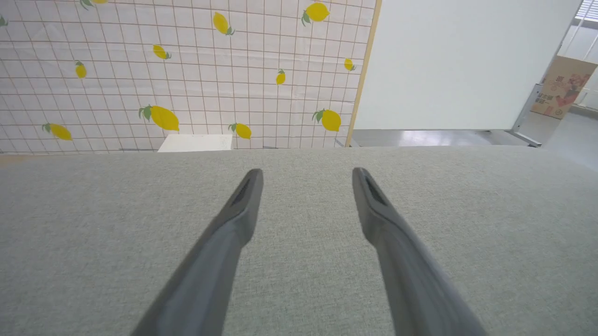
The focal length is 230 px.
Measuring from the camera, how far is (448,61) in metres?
1.019

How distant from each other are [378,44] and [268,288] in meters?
1.009

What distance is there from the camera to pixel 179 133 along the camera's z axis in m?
0.801

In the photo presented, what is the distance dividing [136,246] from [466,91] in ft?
4.654

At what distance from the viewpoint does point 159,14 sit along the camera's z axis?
607 mm

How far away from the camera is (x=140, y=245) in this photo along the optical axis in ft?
0.621

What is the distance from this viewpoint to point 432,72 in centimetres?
103.4

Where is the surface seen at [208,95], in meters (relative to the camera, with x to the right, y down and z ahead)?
(-0.292, -0.210, 0.750)

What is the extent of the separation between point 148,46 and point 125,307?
722mm

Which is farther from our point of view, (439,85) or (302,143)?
(439,85)

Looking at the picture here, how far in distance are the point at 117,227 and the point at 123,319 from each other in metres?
0.088

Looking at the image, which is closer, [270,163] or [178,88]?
[270,163]

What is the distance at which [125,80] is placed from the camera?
2.218 ft

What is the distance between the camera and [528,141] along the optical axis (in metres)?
1.200

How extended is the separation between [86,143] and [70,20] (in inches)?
15.10

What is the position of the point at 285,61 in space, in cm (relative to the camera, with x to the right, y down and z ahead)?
(-3.8, -31.7, 73.7)

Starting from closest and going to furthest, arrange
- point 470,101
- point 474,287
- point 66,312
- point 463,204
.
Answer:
1. point 66,312
2. point 474,287
3. point 463,204
4. point 470,101

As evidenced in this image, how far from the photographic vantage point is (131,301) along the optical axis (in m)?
0.152

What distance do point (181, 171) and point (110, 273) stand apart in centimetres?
14.0

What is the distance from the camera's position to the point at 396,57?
96.8 centimetres

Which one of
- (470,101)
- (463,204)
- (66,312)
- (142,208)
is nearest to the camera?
(66,312)

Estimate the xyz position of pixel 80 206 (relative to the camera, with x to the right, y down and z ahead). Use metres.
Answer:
(-0.220, 0.048, 0.223)
